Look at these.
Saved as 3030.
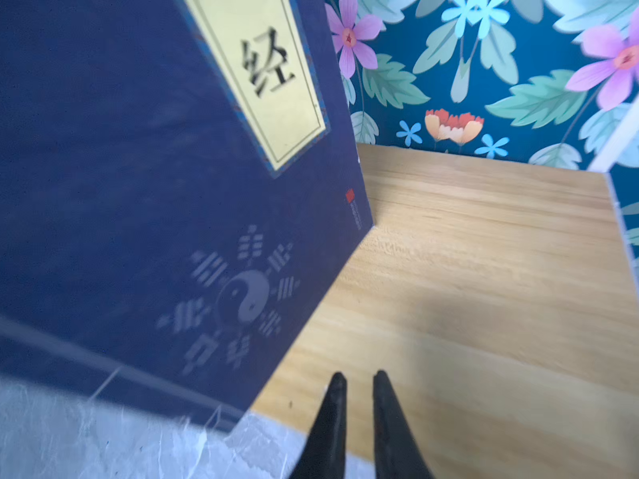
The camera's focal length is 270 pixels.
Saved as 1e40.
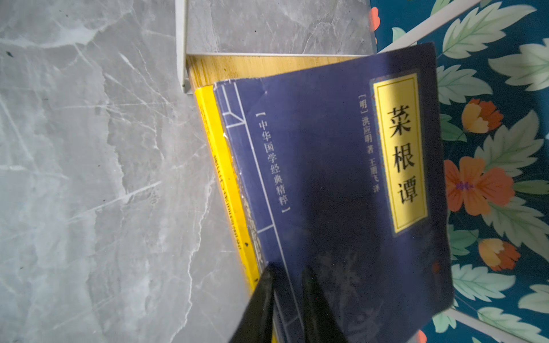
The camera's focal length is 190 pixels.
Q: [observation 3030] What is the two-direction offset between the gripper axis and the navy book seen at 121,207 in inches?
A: left: 2.4 in, then up: 2.4 in
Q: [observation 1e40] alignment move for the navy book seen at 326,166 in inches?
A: right: 0.9 in, then up: 1.6 in
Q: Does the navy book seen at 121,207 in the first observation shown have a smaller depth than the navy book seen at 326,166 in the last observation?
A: yep
